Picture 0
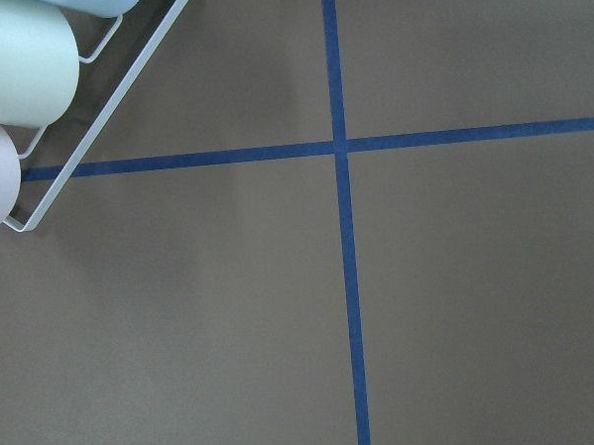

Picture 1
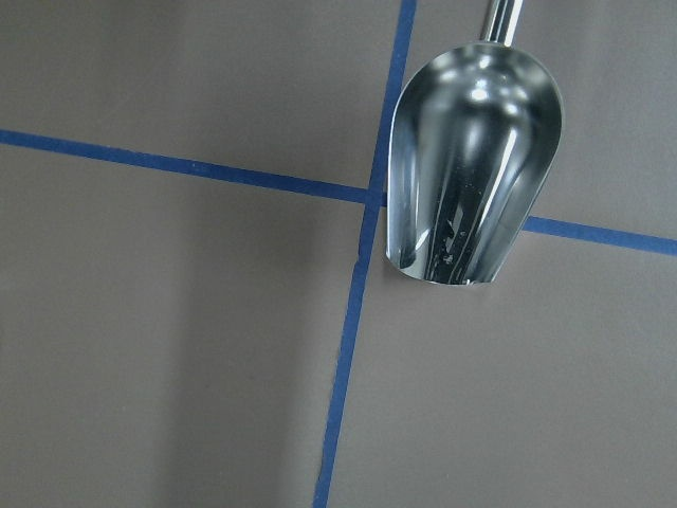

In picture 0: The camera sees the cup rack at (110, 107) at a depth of 35.4 cm.
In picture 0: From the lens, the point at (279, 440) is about 37.4 cm away.
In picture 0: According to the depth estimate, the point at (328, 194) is 35.8 cm from the camera.
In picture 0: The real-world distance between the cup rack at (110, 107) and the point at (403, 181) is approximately 23.2 cm.
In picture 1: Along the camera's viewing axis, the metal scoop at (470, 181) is 30.1 cm out.
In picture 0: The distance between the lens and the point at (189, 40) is 35.1 cm.
